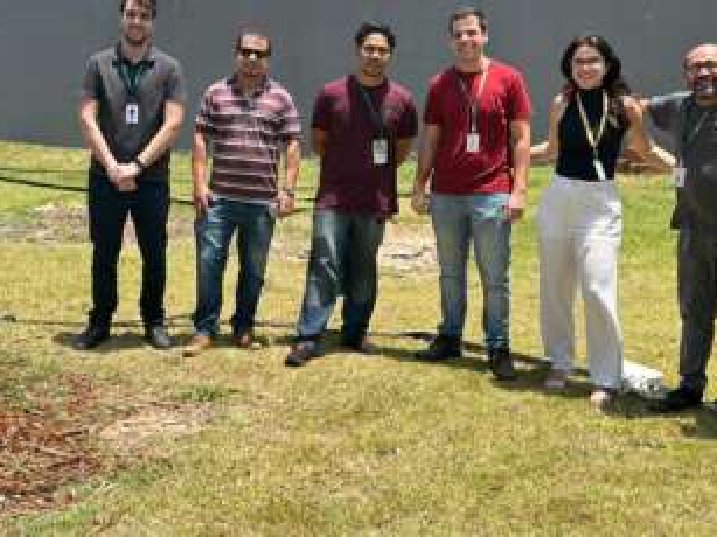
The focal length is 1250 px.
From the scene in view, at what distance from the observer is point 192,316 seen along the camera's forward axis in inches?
255

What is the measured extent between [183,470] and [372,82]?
210 cm

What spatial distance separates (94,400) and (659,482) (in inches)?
88.5

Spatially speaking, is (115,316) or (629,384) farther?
(115,316)

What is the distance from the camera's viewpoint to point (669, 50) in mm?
12072

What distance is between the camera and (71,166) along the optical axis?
1345cm

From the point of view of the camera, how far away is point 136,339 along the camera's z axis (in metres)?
6.01

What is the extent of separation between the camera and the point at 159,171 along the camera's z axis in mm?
5675

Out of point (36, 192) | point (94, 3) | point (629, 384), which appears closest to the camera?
point (629, 384)

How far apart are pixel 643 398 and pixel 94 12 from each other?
35.6 ft

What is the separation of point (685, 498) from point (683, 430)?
747mm

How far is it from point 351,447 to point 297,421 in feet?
1.28

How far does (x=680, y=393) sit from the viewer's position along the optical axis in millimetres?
4914

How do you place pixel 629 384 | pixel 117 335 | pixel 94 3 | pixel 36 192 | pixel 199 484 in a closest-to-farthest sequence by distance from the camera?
pixel 199 484 → pixel 629 384 → pixel 117 335 → pixel 36 192 → pixel 94 3

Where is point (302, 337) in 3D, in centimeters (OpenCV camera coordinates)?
(-26, 31, 568)

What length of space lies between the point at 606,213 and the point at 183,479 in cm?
196

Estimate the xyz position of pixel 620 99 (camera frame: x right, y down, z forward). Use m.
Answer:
(1.01, -0.65, 4.85)

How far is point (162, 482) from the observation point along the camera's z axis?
410cm

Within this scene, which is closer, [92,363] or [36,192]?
[92,363]

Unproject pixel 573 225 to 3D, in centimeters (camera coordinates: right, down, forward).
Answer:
(84, -17, 491)

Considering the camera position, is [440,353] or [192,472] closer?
[192,472]

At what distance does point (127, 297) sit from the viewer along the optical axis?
720cm

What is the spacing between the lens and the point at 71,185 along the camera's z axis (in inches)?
466
